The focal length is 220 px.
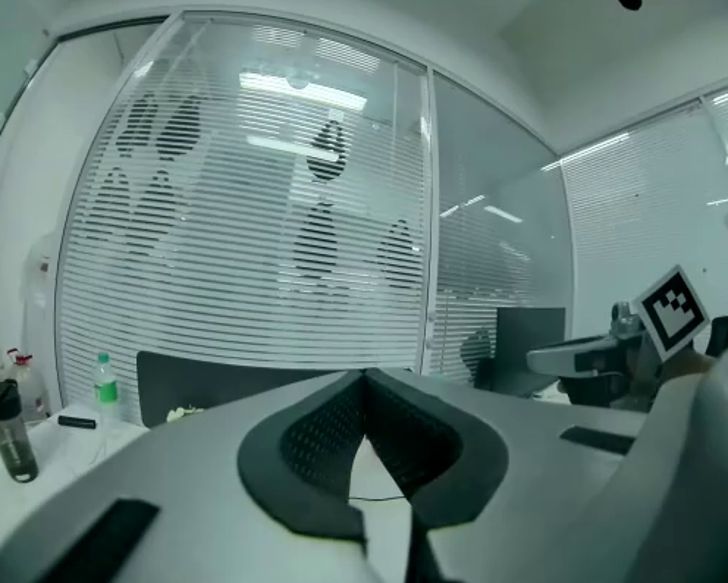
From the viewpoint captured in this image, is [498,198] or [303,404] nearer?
[303,404]

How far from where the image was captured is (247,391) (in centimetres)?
52.1

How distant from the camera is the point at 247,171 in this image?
0.567 metres

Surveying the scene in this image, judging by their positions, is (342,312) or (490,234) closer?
(342,312)

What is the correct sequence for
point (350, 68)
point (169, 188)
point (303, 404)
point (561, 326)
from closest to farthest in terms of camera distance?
point (303, 404) < point (169, 188) < point (350, 68) < point (561, 326)

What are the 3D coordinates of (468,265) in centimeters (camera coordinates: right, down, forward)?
(42.2, -10.0, 84.1)

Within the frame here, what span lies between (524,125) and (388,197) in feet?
4.049

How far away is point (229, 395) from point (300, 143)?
0.786 meters

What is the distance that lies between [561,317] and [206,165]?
158.0 cm

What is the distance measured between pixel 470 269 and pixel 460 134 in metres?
0.634

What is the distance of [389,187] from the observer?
73.0cm

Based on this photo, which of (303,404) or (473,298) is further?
(473,298)

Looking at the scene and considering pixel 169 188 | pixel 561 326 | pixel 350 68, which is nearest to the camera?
pixel 169 188

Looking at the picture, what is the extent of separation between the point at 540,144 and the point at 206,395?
219.3 centimetres

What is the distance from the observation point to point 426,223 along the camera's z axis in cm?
76.9

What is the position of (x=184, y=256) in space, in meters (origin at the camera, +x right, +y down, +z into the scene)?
(-0.505, -0.087, 0.513)

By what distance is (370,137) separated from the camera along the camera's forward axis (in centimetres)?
69.8

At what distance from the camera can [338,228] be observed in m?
0.672

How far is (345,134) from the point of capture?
26.26 inches

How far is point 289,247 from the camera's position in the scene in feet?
2.047

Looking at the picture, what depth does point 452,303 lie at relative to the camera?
31.95 inches

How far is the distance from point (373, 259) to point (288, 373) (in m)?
0.427

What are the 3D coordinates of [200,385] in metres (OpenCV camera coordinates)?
(-0.414, 0.252, 0.477)
